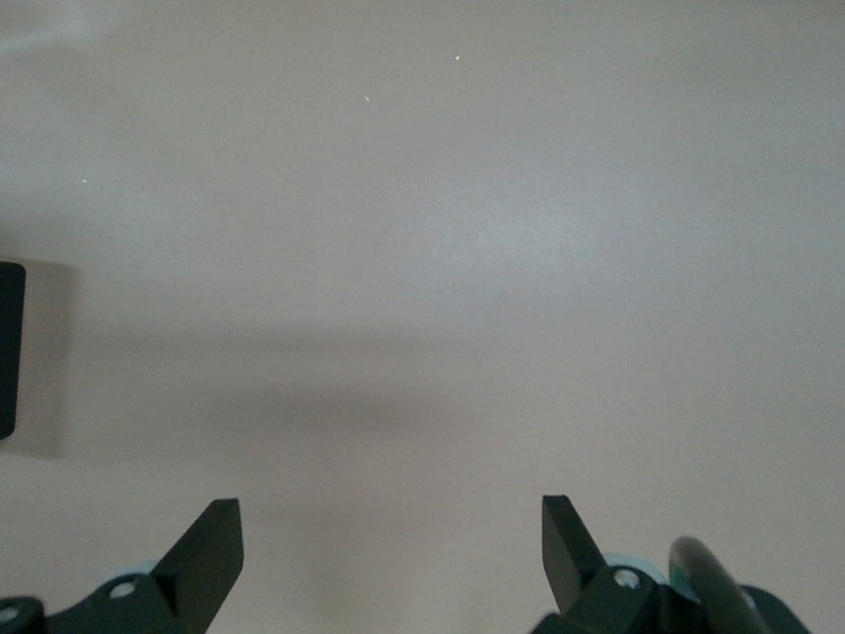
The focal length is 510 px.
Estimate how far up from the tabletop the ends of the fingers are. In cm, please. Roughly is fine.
46
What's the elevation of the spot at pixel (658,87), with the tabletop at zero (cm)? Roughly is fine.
0
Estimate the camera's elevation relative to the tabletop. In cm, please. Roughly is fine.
61
